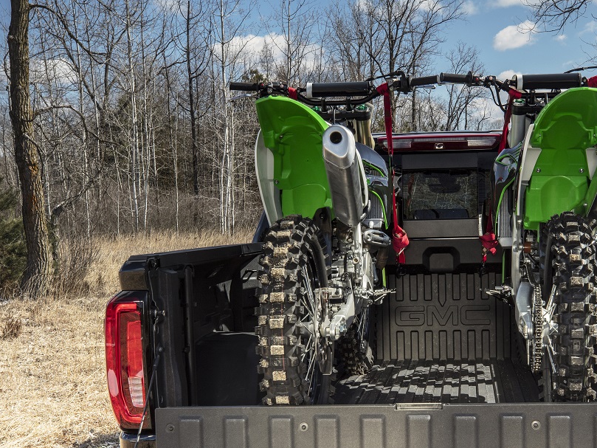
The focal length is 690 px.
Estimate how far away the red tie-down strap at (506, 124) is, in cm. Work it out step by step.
Edge pixels: (514, 89), (503, 149)
Physical size ≈ 33.6 cm
Apparent size = √((514 − 503)² + (149 − 89)²) = 61 px
Depth = focal length × physical size / apparent size = 690 × 33.6 / 61 = 380.1 cm
